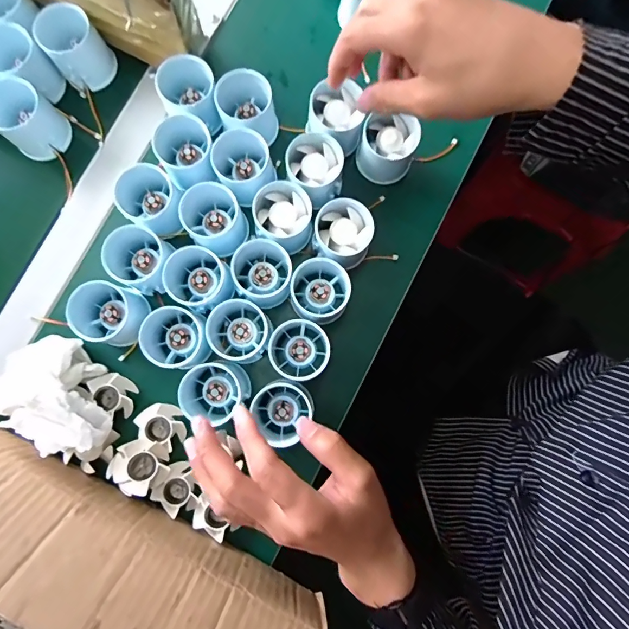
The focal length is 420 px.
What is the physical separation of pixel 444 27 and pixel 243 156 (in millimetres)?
216

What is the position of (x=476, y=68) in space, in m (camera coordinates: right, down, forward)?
(0.101, -0.154, 0.260)

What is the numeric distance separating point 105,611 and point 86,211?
13.74 inches

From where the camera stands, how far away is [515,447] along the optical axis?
0.480 metres

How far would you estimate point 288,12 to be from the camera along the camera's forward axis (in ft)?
1.469

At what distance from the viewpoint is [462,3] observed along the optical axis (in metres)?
0.252

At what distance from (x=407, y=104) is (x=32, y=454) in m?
0.407

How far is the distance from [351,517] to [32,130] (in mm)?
442

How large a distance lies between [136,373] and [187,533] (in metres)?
0.150

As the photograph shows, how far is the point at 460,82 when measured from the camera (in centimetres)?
26.9

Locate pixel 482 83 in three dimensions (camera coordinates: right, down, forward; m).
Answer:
(0.107, -0.147, 0.265)

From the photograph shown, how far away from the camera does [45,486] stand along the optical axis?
32.3 cm

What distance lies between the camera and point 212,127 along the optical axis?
0.416 metres

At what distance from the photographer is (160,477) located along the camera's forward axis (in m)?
0.369

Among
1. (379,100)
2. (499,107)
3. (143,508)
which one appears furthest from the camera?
(143,508)

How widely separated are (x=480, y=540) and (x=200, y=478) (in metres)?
0.350

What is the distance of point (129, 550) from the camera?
0.310 m

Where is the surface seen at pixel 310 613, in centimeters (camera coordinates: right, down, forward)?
(-0.3, 23.7, 33.0)

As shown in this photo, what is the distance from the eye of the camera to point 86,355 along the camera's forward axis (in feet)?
1.283

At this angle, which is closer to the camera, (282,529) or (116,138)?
(282,529)

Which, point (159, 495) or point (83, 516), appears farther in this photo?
point (159, 495)

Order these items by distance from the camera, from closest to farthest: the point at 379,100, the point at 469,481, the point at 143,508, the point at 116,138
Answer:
the point at 379,100 < the point at 143,508 < the point at 116,138 < the point at 469,481

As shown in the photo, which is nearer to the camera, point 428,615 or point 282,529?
point 282,529
